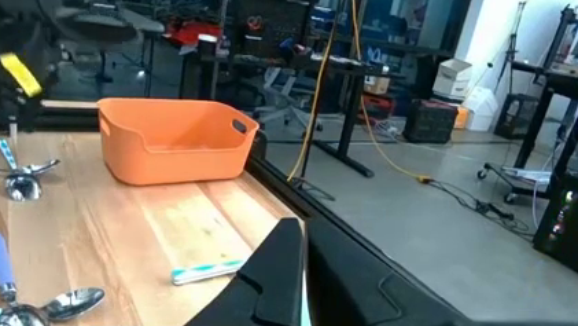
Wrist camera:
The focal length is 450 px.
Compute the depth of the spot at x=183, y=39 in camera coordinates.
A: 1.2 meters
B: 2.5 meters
B
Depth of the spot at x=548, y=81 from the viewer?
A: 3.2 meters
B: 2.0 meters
A
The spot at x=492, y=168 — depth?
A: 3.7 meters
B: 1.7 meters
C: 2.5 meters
A
